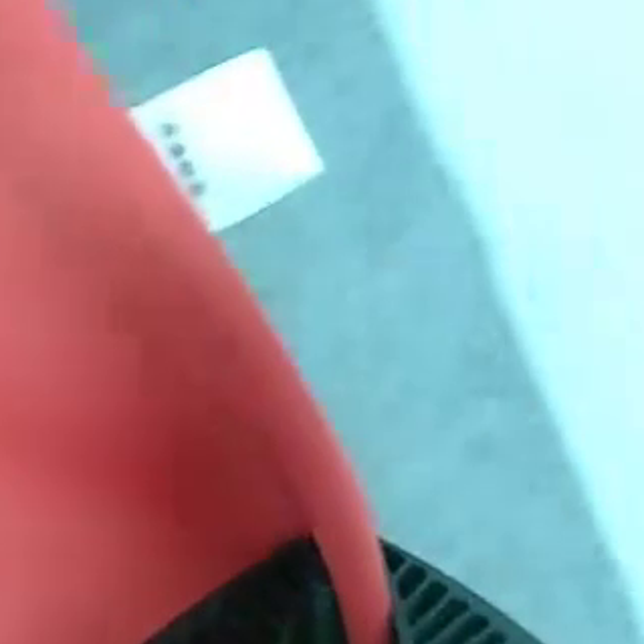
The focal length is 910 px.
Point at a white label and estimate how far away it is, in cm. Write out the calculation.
Pixel: (229, 140)
Edges: (196, 75), (262, 208)
Size in the image = √((262 − 196)² + (208 − 75)²) = 148 px
Actual size ≈ 4.4 cm
Depth = focal length × actual size ÷ size in the image = 910 × 4.4 ÷ 148 = 27.1 cm
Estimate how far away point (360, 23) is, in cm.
32.4
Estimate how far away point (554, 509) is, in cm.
42.2
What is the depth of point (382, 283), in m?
0.335
